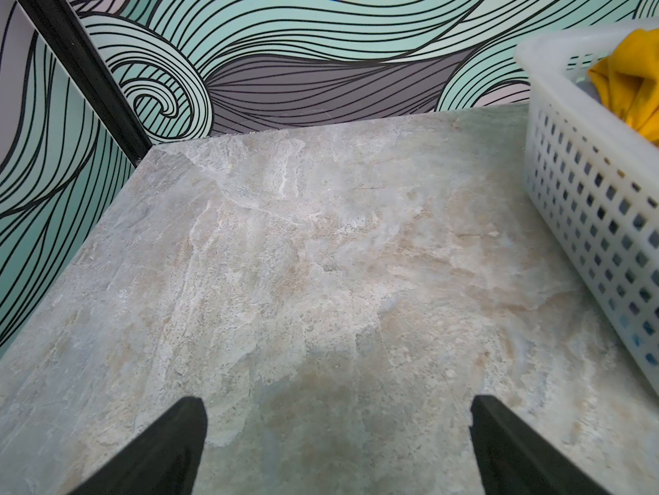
How far do you reckon point [396, 276] is from point [157, 90] in centimeters? Just the number.
41.1
How far off is point [396, 276] from whoever took this picture in centimeters? Just the number.
20.8
What distance separates point [483, 60] from the camera in centimeters? Just the number.
35.5
Find which of point [207, 357] and point [157, 90] lies farther from the camera.
point [157, 90]
In this image, is point [72, 242] over 60 cm away from the camera?
no
If you stretched a string from point [483, 60] straight to point [340, 452], how long would it be in centimeters? Just the number.
43.7
Distance of point [207, 357] relative to point [421, 121] in centimeters? Just the number.
33.7
How far into the scene is point [340, 452], counting from the camera in centimeters? Just the number.
14.5
